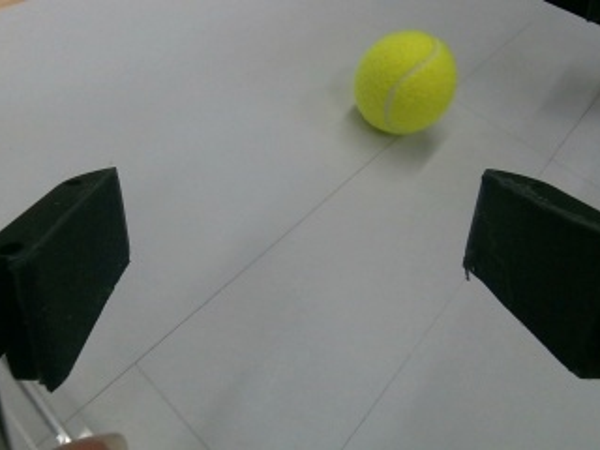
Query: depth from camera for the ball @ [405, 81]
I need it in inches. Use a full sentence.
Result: The ball @ [405, 81] is at a depth of 10.0 inches.
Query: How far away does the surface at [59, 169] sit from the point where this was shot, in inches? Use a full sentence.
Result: The distance between the lens and the surface at [59, 169] is 9.2 inches.
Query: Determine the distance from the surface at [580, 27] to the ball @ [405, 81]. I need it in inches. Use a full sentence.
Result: The vector from the surface at [580, 27] to the ball @ [405, 81] has a length of 13.2 inches.
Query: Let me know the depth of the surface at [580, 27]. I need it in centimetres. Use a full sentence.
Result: The camera is separated from the surface at [580, 27] by 45.7 centimetres.
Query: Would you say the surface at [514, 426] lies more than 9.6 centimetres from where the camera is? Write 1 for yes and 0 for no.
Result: 1
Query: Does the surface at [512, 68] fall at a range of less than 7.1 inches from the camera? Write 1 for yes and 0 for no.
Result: 0
